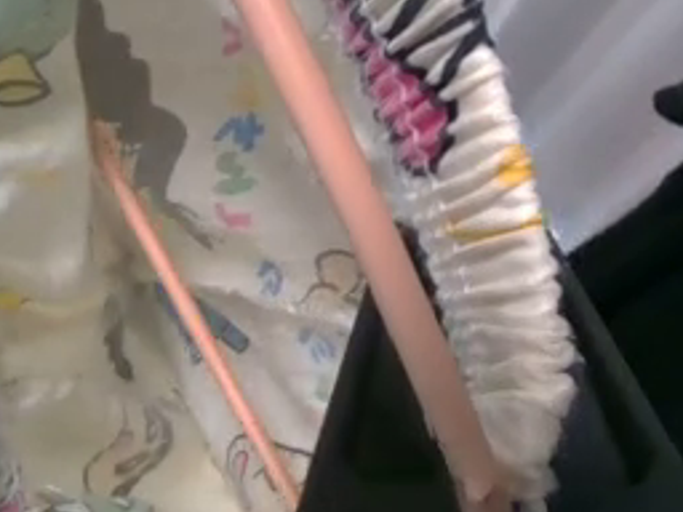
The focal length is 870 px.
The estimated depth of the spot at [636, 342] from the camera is 0.56 metres.
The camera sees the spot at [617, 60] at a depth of 1.30 metres.
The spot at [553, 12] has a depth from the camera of 1.39 metres.
